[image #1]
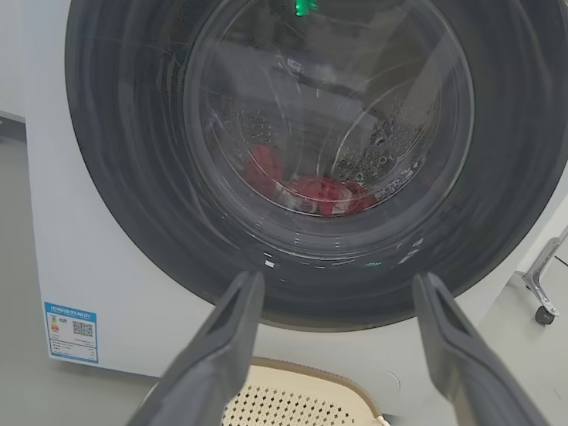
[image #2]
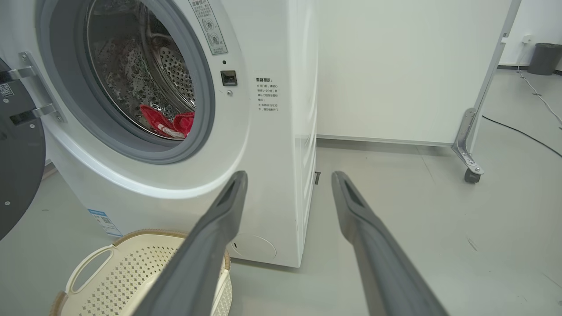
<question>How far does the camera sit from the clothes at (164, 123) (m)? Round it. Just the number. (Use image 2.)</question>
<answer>0.47</answer>
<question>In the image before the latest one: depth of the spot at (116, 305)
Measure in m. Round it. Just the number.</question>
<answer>0.49</answer>
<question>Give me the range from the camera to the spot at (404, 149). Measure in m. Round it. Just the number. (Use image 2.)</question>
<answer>0.94</answer>
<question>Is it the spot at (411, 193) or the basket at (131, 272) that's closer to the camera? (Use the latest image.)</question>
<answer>basket at (131, 272)</answer>
